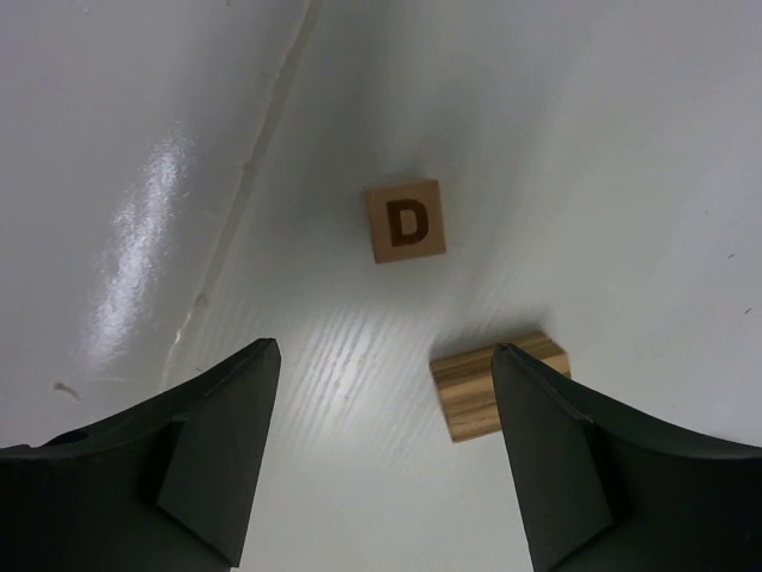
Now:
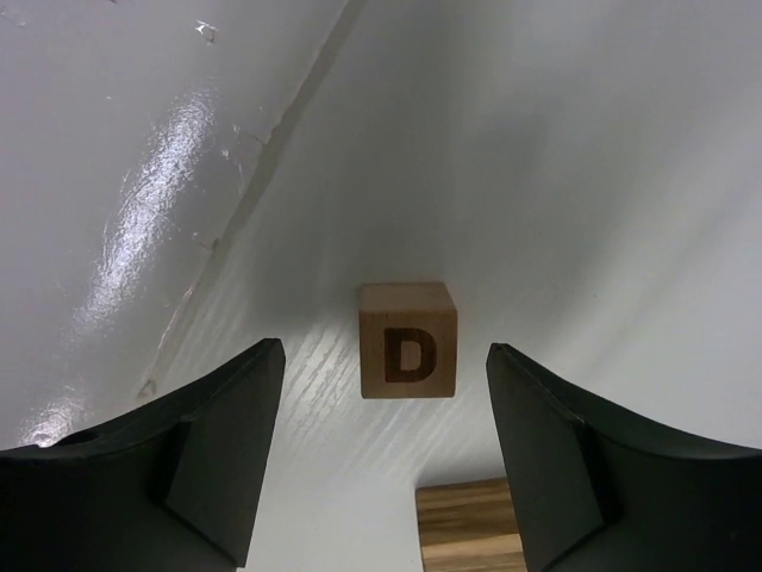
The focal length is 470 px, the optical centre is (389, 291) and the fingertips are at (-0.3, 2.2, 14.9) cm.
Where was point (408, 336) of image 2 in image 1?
[405, 206]
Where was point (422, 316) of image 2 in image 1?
[412, 188]
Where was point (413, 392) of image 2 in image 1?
[414, 252]
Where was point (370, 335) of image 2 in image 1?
[376, 209]
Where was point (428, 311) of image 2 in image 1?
[416, 183]
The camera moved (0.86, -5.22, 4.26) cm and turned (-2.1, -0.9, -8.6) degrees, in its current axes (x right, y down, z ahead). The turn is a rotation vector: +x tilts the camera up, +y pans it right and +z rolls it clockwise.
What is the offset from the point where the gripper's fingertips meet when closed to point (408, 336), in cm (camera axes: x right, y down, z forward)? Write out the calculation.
Same point in image 1: (405, 206)
Lens distortion: small
Without the rotation = (405, 206) rotated by (2.1, 0.9, 8.6) degrees = (426, 192)
Disparity in y = 192 - 336 = -144 px
Pixels from centre = 192 - 291 = -99 px
Depth = (focal length × move down - pixels from centre × move ahead) / disparity = (470 × (-5.22) - (-99) × 4.26) / (-144) = (-2453.4 - (-421.74)) / (-144) = -2031.66 / (-144) = 14.1 cm
Right of the camera = (x - centre x) × depth / focal length = (408 - 389) × 14.1 / 470 = 0.6 cm
Down from the camera = (y - centre y) × depth / focal length = (336 - 291) × 14.1 / 470 = 1.4 cm
From the fingertips = (right, down, depth) - fingertips = (0.6, 1.4, 14.1) - (-0.3, 2.2, 14.9) = (0.9, -0.8, -0.8) cm
Between the fingers? maybe
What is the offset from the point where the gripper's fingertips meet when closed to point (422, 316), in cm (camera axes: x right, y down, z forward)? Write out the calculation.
Same point in image 1: (412, 188)
Lens distortion: small
Without the rotation = (412, 188) rotated by (2.1, 0.9, 8.6) degrees = (436, 175)
Disparity in y = 175 - 316 = -141 px
Pixels from centre = 175 - 291 = -116 px
Depth = (focal length × move down - pixels from centre × move ahead) / disparity = (470 × (-5.22) - (-116) × 4.26) / (-141) = (-2453.4 - (-494.16)) / (-141) = -1959.24 / (-141) = 13.9 cm
Right of the camera = (x - centre x) × depth / focal length = (422 - 389) × 13.9 / 470 = 1.0 cm
Down from the camera = (y - centre y) × depth / focal length = (316 - 291) × 13.9 / 470 = 0.7 cm
From the fingertips = (right, down, depth) - fingertips = (1.0, 0.7, 13.9) - (-0.3, 2.2, 14.9) = (1.3, -1.5, -1.0) cm
Between the fingers? maybe
